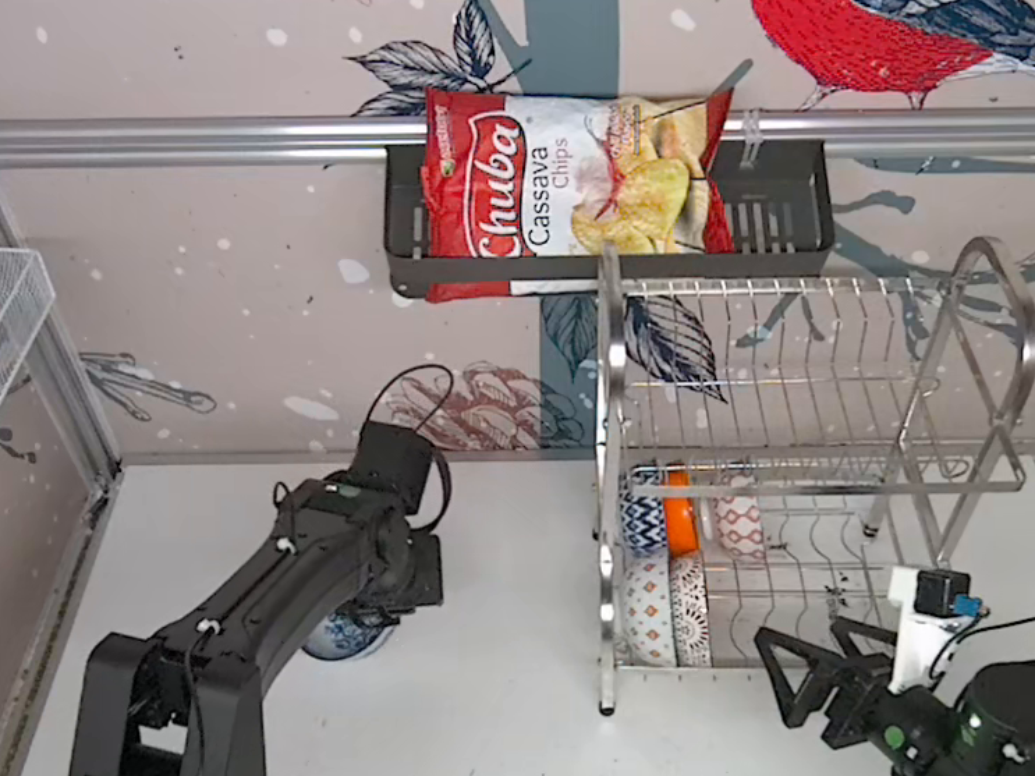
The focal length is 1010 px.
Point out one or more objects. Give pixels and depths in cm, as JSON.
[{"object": "orange plastic bowl", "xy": [683, 532], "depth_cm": 101.3}]
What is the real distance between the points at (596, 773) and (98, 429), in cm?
74.7
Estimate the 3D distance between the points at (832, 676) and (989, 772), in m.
0.119
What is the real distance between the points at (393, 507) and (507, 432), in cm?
54.7
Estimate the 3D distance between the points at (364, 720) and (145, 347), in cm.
52.0
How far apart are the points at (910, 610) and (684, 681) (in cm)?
28.9
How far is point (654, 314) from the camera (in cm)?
116.4
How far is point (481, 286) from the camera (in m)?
0.924
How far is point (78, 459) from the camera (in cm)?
125.4
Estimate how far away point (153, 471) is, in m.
1.277
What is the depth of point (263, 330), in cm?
117.4
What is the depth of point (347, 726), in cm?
100.6
